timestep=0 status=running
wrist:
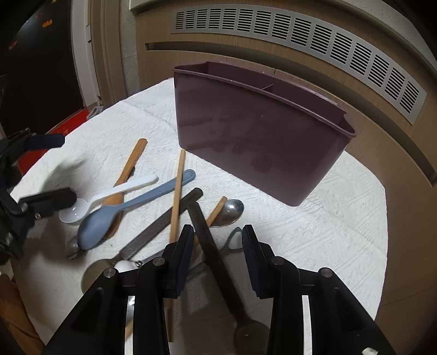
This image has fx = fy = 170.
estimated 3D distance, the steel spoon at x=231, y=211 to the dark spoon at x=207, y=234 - 35 mm
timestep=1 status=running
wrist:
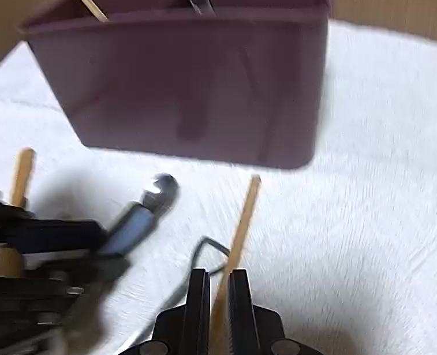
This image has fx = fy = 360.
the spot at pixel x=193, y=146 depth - 222 mm
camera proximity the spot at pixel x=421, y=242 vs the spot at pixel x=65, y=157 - the spot at pixel x=421, y=242
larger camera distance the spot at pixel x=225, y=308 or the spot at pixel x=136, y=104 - the spot at pixel x=136, y=104
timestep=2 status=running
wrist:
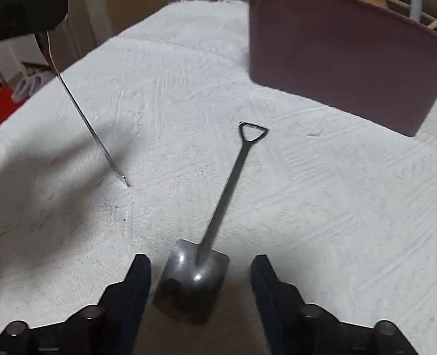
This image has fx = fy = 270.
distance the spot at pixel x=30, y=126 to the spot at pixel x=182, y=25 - 255 mm
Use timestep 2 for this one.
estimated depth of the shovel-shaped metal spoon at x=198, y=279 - 124 mm
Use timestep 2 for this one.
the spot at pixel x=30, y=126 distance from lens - 223 mm
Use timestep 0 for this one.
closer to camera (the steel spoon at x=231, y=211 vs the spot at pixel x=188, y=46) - the steel spoon at x=231, y=211
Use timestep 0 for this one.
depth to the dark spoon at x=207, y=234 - 143 mm
